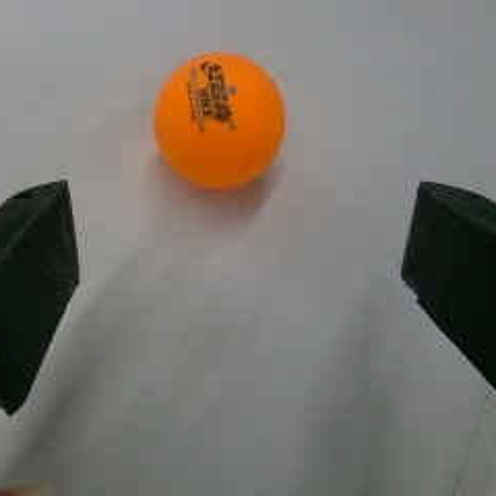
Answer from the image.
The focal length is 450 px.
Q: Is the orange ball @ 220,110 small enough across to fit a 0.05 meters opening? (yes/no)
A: yes
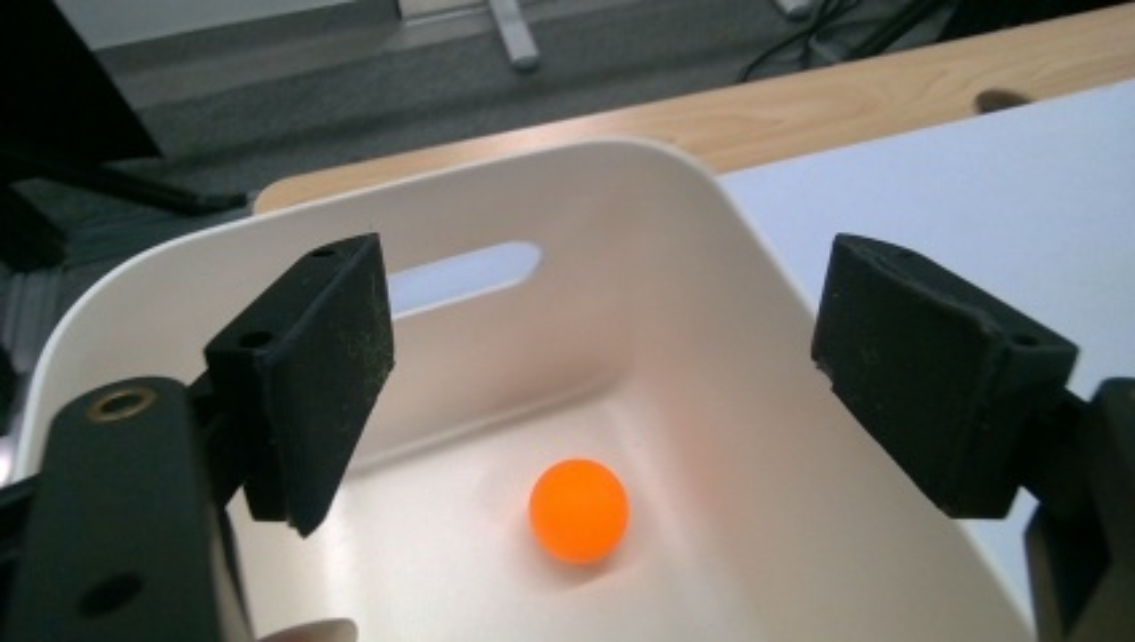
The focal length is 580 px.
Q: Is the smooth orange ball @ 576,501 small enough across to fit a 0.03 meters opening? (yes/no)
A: no
